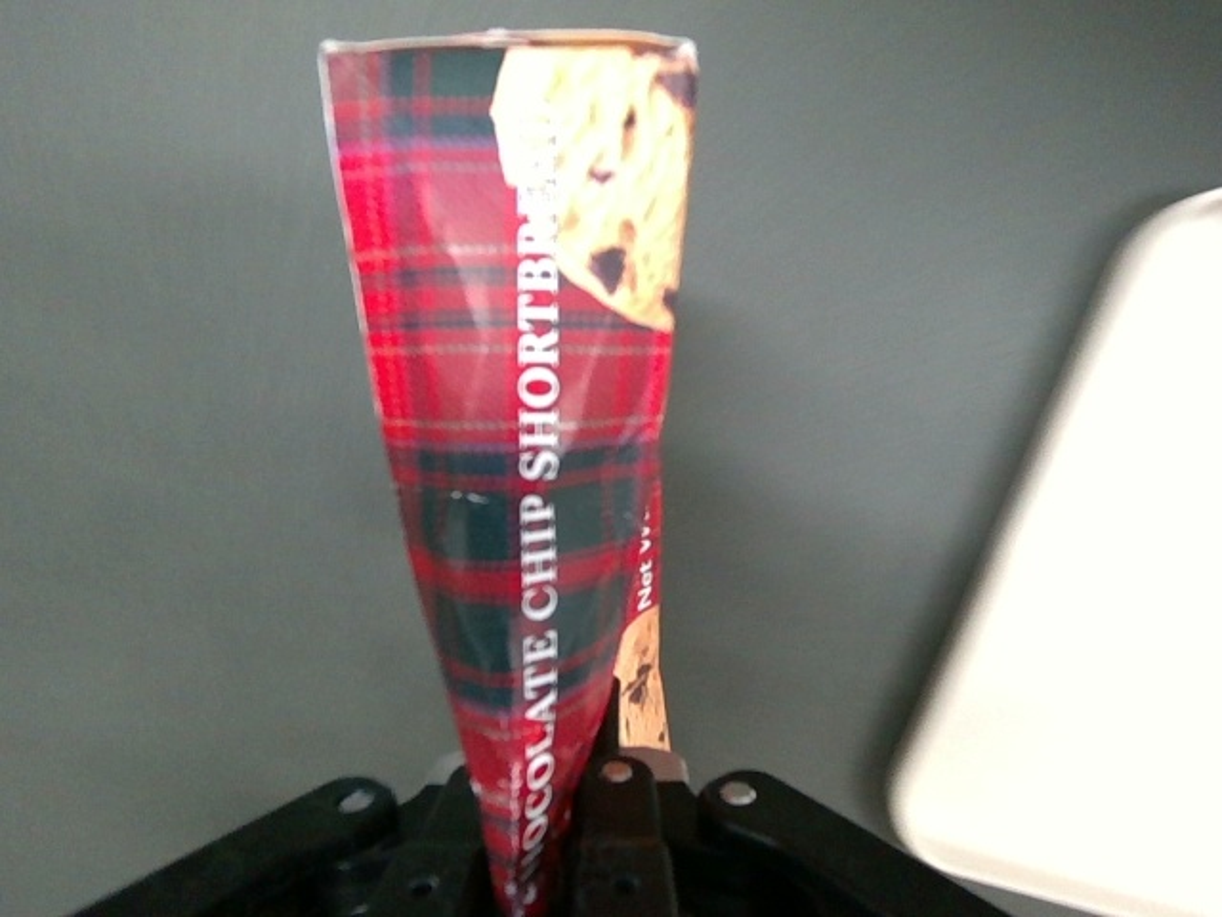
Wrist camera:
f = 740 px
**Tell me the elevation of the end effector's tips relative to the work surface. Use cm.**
Roughly 9.8 centimeters

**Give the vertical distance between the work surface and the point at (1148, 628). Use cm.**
Roughly 0.0 centimeters

